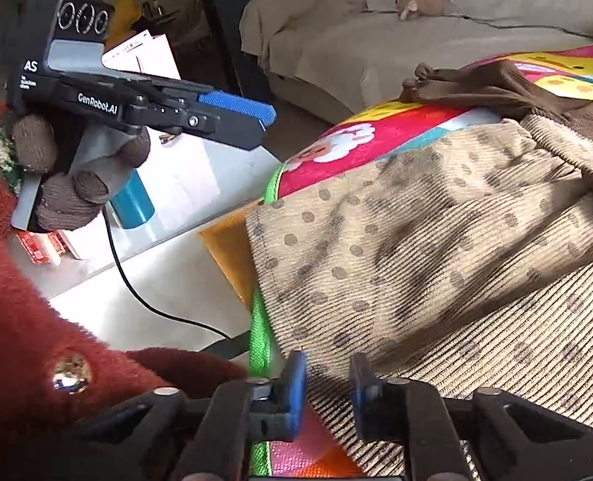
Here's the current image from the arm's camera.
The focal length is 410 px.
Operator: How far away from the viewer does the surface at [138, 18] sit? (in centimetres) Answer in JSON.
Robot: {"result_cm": 238.9}
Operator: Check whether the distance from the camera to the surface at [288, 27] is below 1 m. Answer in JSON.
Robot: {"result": false}
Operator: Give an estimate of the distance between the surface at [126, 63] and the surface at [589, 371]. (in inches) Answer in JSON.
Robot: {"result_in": 42.1}
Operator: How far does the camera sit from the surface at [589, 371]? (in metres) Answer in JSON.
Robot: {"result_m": 0.138}
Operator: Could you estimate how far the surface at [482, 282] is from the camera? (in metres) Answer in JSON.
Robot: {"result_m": 0.203}
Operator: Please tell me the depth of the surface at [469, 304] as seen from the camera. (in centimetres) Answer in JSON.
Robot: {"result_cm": 19.6}
